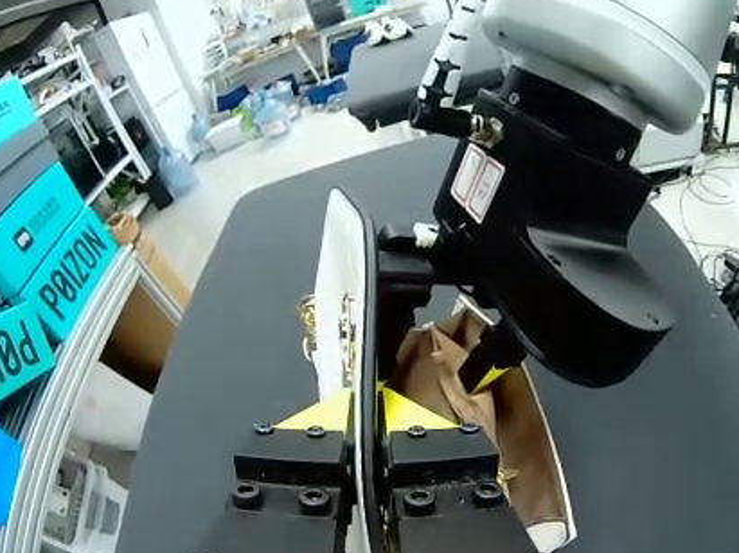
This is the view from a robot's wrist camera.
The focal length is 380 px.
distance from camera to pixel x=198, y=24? 158.8 in
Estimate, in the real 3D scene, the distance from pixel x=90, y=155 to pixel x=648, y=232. 145.6 in
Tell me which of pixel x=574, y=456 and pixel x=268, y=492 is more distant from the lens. Pixel x=574, y=456
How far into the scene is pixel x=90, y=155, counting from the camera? 101.3 in
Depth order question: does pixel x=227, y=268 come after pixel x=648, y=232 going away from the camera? Yes
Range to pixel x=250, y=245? 24.9 in
